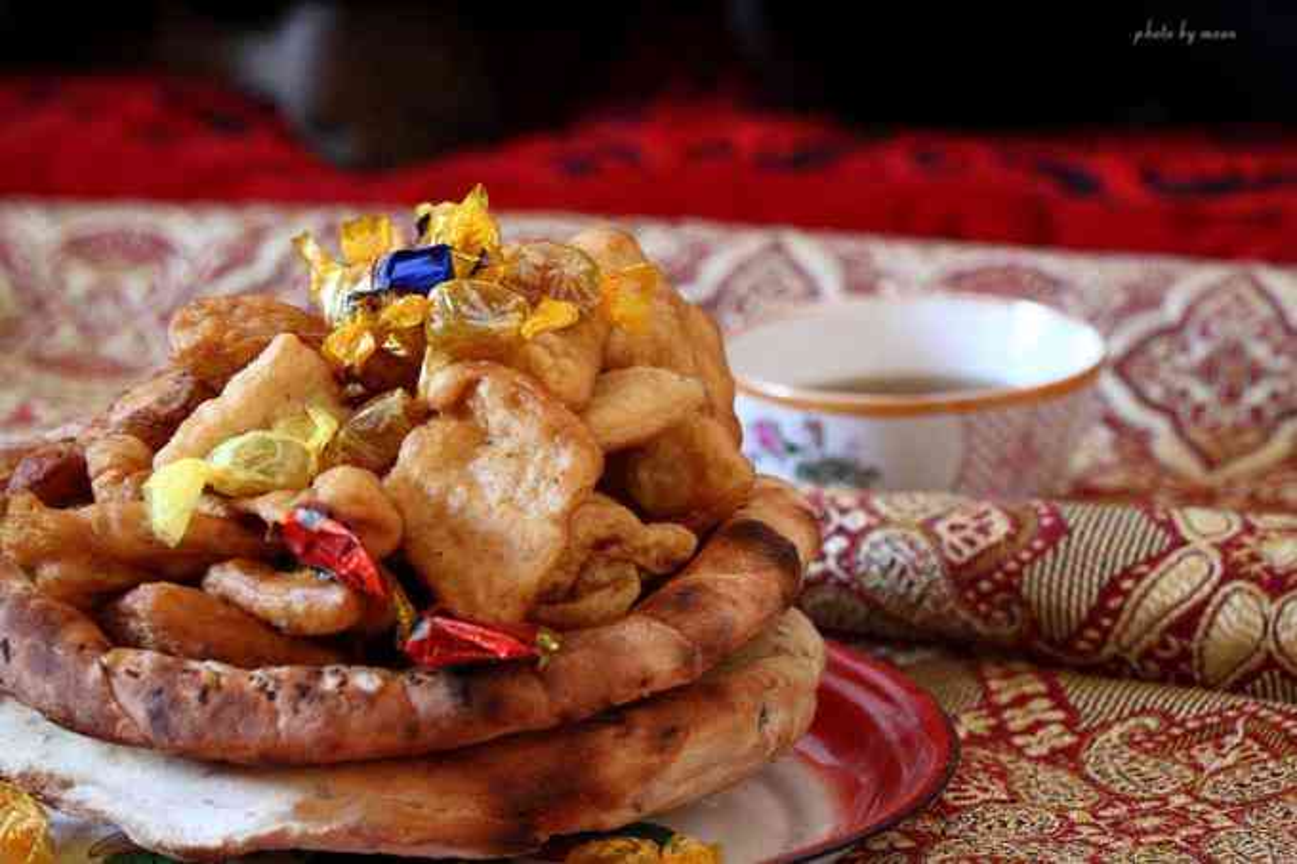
depth of the candy in wrapper at column 239, row 470
Tell me briefly. Answer: 70.5 centimetres from the camera.
Figure out whether the white porcelain teacup at column 918, row 393 or the red candy wrapper at column 475, row 641 is nearer the camera. Answer in a sentence. Answer: It's the red candy wrapper.
how far between the white porcelain teacup at column 918, row 393 and the red candy wrapper at column 475, row 641
Answer in a sentence. Answer: They're about 45.5 centimetres apart.
Out of pixel column 247, row 670 and pixel column 781, row 262, which one is the farther away? Answer in a sentence. Answer: That would be pixel column 781, row 262.
Report the depth value at pixel column 632, row 420. Tell me briefly. Answer: About 72.2 centimetres.
From where this photo was taken, how far away is pixel column 493, row 494? Tell me briefly. Answer: Roughly 69.5 centimetres from the viewpoint.
I'd like to know the distance between pixel column 247, row 670 and the candy in wrapper at column 239, row 470. Answer in a sentence. Answer: I'd say 5.0 centimetres.
